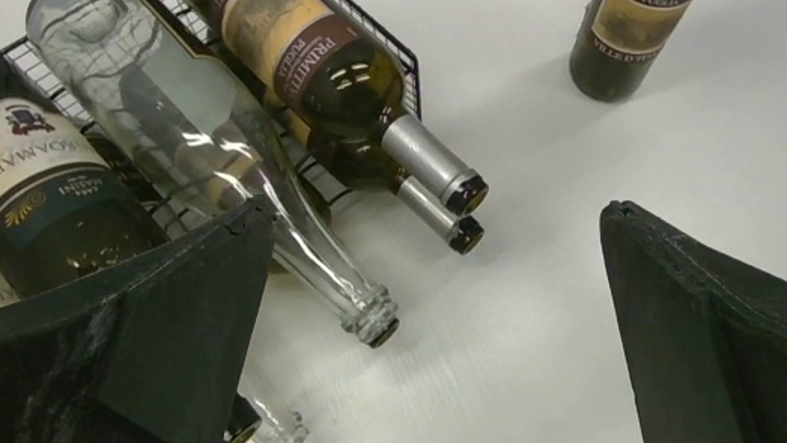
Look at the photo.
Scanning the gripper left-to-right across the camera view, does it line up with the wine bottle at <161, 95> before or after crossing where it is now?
before
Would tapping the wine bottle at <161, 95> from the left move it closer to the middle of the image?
yes
